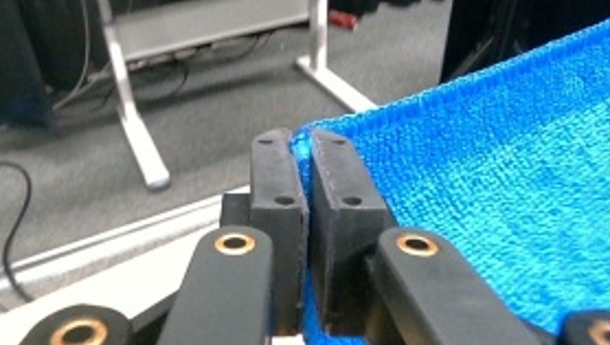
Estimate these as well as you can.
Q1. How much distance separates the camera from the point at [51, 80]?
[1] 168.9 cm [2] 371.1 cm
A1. 1

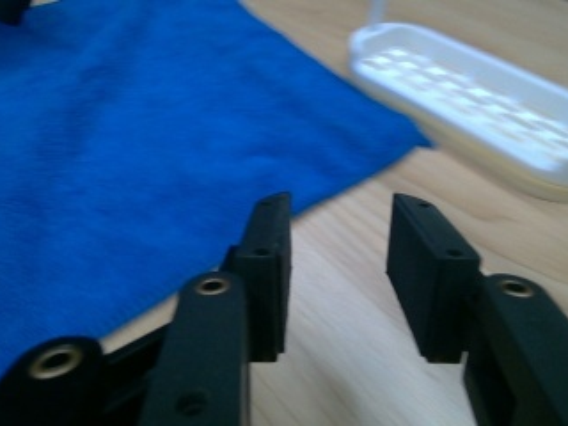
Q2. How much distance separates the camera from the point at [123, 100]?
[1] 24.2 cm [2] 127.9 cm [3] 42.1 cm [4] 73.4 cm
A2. 1

